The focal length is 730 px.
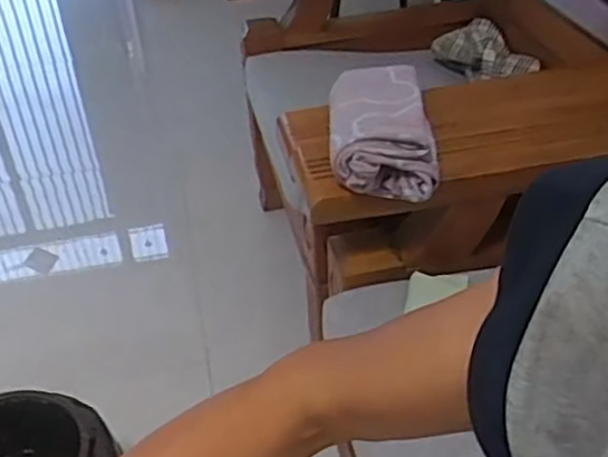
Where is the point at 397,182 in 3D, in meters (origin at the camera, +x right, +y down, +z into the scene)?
(0.098, -0.048, 0.769)

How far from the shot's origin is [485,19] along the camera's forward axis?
1.386 metres

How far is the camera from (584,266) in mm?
272

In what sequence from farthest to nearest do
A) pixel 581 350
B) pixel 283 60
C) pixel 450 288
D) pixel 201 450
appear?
pixel 283 60
pixel 450 288
pixel 201 450
pixel 581 350

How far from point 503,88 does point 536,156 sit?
0.509 ft

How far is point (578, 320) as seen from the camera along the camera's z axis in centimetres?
27.5

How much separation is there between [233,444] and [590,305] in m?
0.224

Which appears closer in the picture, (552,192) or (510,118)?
(552,192)

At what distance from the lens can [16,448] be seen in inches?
40.12

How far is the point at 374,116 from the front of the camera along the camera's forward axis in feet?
2.717

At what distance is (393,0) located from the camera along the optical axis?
5.901 feet

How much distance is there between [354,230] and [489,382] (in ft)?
1.994

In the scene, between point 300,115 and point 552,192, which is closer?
point 552,192

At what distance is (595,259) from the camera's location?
26.8 centimetres

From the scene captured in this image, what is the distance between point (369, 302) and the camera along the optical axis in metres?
0.873

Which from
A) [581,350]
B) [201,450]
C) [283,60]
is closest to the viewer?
[581,350]

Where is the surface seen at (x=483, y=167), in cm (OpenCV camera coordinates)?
(19.9, -6.8, 81.7)

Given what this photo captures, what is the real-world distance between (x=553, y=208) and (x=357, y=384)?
0.148 meters

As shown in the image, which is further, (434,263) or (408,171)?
(434,263)

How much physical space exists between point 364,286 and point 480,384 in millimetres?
558

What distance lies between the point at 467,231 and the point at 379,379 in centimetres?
50.5

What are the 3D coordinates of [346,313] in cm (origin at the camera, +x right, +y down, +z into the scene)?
(5.1, 10.1, 87.1)

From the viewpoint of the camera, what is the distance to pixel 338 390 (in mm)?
396
